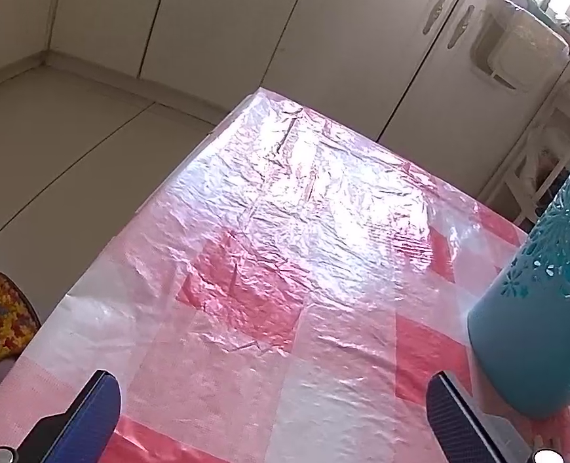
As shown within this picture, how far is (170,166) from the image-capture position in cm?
99.4

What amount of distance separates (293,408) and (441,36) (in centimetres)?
106.4

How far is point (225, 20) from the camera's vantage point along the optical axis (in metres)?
1.00

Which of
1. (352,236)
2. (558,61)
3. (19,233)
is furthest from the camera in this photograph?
(558,61)

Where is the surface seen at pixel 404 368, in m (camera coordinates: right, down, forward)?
(0.060, 0.068, 0.188)

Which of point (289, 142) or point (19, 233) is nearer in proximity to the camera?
point (289, 142)

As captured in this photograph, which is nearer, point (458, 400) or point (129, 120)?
point (458, 400)

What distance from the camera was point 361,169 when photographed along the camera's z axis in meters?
0.33

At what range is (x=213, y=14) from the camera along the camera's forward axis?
99.5cm

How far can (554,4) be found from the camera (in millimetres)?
1212

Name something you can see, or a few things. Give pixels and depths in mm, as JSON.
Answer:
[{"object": "pink checked tablecloth", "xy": [274, 376], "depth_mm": 154}]

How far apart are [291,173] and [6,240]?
64.2 cm

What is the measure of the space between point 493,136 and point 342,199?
0.99 metres

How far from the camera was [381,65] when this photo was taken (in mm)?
1011

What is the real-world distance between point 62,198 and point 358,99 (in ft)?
2.63

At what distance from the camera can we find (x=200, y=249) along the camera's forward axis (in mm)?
187

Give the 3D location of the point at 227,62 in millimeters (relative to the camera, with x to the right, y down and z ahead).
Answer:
(-159, -484, 1076)

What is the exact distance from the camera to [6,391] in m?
0.10
